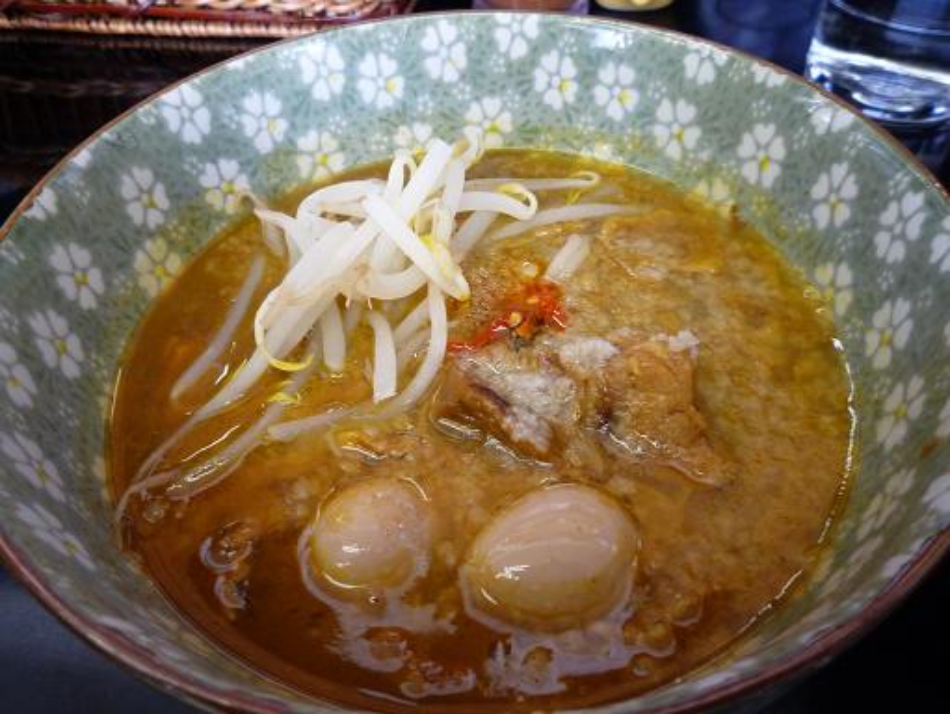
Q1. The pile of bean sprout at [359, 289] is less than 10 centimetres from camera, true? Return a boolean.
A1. false

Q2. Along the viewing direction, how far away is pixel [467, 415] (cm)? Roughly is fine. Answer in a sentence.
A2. In this image, the depth of pixel [467, 415] is roughly 24 centimetres.

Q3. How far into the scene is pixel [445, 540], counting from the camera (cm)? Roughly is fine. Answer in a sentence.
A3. From where the picture was taken, pixel [445, 540] is about 22 centimetres away.

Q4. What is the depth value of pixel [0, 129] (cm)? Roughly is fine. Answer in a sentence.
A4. The camera sees pixel [0, 129] at a depth of 32 centimetres.

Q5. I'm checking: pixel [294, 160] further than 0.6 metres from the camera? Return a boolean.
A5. false

